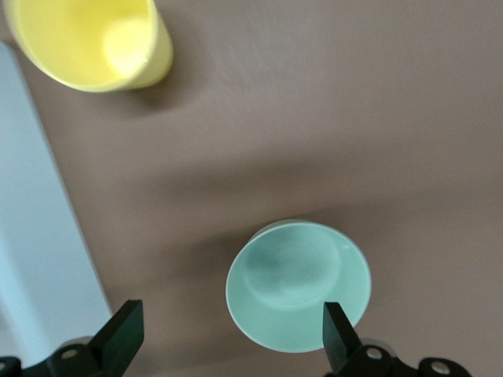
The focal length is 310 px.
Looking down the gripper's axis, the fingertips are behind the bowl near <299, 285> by 135 mm.
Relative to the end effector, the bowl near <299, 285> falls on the right.
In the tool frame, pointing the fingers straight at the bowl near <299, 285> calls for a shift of 55 mm right and 43 mm down.
